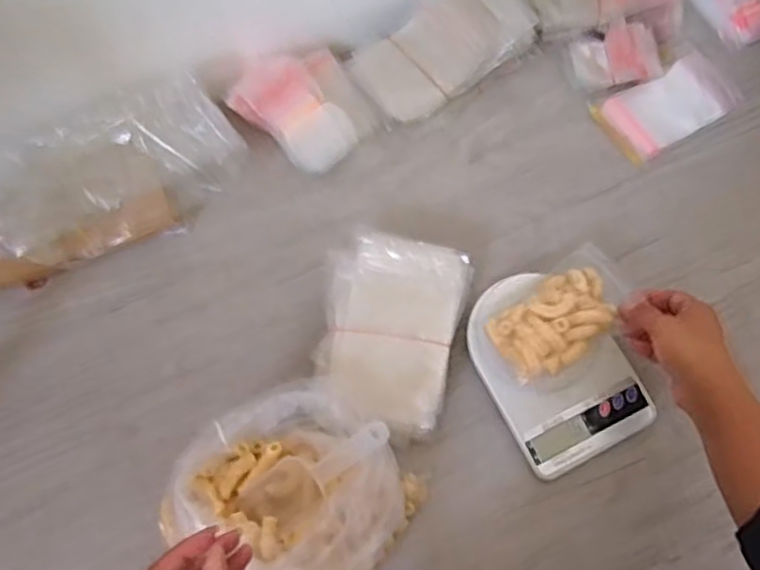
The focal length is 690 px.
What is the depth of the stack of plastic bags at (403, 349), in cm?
67.3
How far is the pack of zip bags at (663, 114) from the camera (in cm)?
78.8
